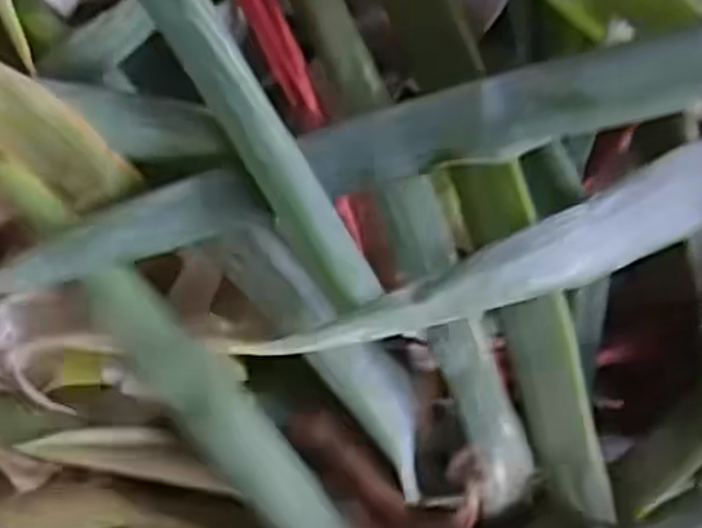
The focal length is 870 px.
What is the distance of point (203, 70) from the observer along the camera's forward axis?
0.347 meters

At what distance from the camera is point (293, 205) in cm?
34.7

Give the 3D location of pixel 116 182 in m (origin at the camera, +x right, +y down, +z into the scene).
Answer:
(-0.096, -0.033, 0.359)

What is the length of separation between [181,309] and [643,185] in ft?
0.706

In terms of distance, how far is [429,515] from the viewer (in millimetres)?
401

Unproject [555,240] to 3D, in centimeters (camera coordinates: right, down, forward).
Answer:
(8.5, -0.9, 36.3)

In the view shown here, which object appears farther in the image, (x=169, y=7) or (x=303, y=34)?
(x=303, y=34)

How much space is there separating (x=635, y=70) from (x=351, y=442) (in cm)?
19.7

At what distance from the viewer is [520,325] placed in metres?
0.381

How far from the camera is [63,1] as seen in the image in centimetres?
38.4

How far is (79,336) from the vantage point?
0.380 meters

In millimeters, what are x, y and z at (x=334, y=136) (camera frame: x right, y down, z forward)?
(-7, -53, 365)

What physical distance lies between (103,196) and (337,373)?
4.77 inches

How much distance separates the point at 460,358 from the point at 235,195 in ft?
0.392

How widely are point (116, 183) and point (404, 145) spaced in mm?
119

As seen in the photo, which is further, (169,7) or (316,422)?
(316,422)

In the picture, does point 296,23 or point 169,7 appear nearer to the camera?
point 169,7

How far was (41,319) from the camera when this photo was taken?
37.7 cm

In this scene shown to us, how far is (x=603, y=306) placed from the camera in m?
0.425

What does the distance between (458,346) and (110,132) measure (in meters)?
0.171

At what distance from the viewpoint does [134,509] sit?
40.4cm
